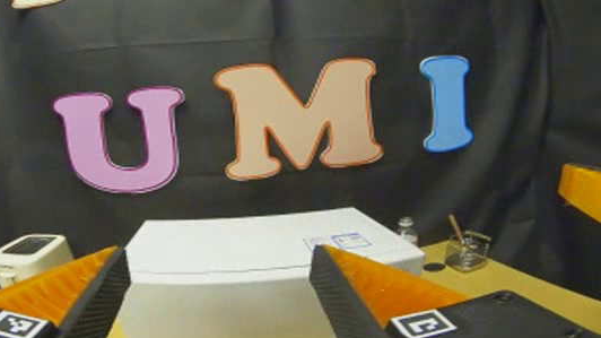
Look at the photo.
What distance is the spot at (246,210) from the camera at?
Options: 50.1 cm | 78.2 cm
78.2 cm

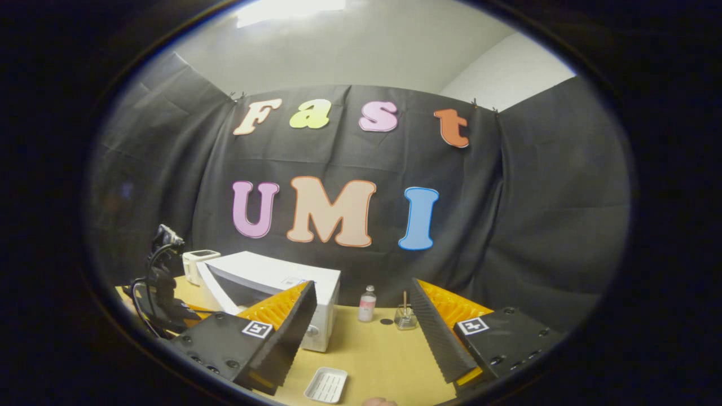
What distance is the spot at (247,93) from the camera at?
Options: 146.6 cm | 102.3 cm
102.3 cm

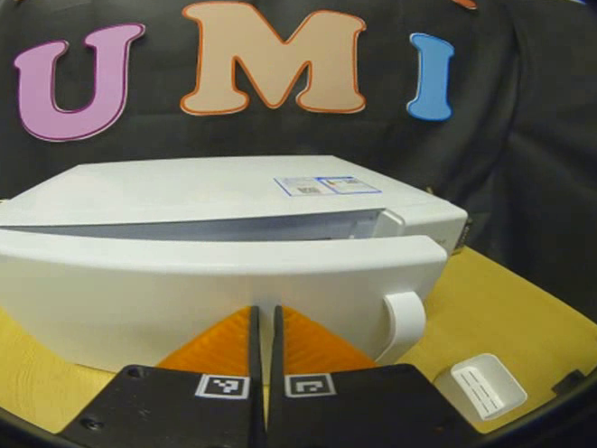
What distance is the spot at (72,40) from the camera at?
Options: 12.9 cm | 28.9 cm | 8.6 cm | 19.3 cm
28.9 cm

